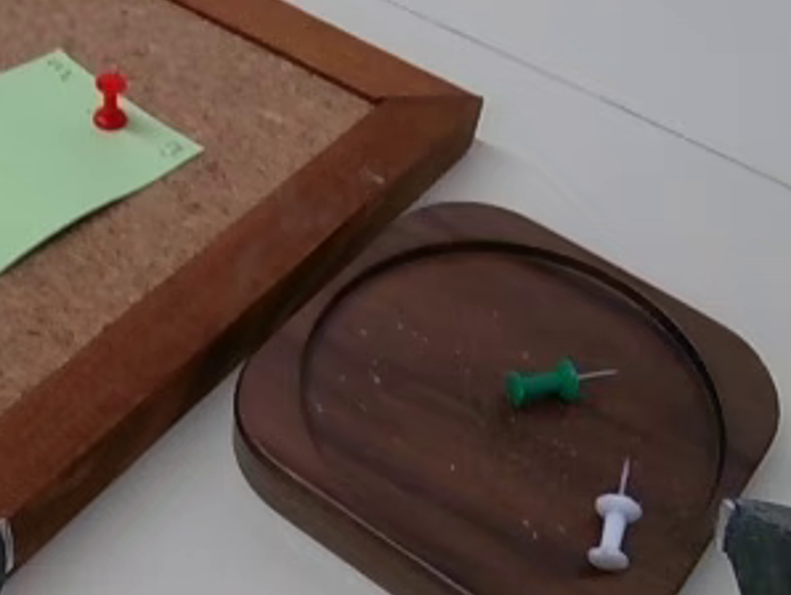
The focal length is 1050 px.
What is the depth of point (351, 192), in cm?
23.1
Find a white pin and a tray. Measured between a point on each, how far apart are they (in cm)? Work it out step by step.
White pin: at (609, 524), depth ≈ 18.4 cm
Tray: at (508, 431), depth ≈ 20.0 cm
Gap across the image ≈ 2.2 cm
Depth gap = 20.0 - 18.4 = 1.6 cm
Total distance = √(gap across the image² + depth gap²) = √(2.2² + 1.6²) = 2.7 cm
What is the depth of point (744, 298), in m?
0.242
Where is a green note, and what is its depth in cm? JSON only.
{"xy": [1, 173], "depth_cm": 23.0}
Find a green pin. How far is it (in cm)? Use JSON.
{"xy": [540, 383], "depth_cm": 20.2}
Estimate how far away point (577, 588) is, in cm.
18.0
